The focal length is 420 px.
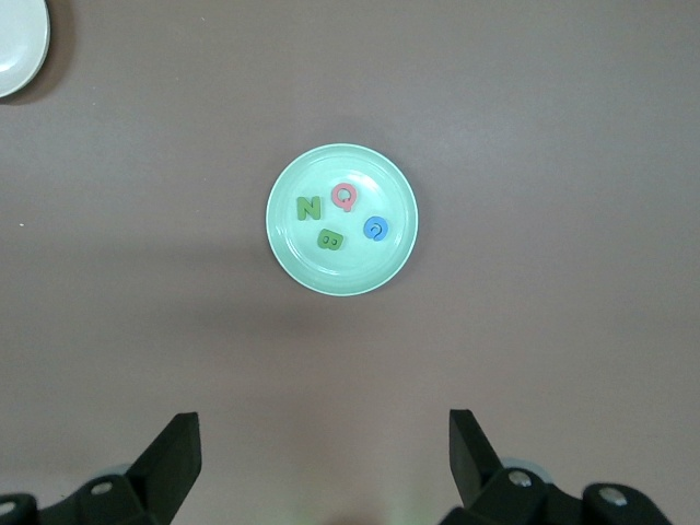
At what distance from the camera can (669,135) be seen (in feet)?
1.78

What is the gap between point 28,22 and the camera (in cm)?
53.3

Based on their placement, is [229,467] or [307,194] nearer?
[307,194]

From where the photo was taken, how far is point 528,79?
538 mm

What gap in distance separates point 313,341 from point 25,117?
0.50 m

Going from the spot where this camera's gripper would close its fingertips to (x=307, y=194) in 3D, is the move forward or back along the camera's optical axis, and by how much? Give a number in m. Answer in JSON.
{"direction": "forward", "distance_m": 0.405}

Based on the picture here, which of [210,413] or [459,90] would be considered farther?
[210,413]

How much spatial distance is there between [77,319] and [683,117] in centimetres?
87.5

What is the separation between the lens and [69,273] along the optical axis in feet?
1.98

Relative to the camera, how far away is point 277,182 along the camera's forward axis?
545 millimetres

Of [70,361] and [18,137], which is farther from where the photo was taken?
[70,361]

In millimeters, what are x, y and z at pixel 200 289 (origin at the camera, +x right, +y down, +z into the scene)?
(-215, 36, 600)

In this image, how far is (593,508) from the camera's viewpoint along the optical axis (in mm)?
93

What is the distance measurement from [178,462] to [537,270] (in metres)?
0.55

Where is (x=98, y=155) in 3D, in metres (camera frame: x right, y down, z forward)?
(-0.346, -0.148, 0.572)

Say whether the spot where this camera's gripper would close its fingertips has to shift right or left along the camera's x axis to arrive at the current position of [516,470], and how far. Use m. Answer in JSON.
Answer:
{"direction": "right", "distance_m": 0.052}

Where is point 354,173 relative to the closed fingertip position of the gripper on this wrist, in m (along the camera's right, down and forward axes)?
(0.014, -0.180, 0.398)

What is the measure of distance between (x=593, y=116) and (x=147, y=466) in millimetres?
616

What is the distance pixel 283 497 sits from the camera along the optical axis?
25.72 inches

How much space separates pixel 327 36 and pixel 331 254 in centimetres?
28.0

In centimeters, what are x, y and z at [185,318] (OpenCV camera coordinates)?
(-24.1, 7.9, 60.9)

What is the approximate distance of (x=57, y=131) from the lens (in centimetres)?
56.9

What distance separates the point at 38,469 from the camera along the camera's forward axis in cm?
65.8

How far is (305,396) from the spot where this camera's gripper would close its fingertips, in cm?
48.2
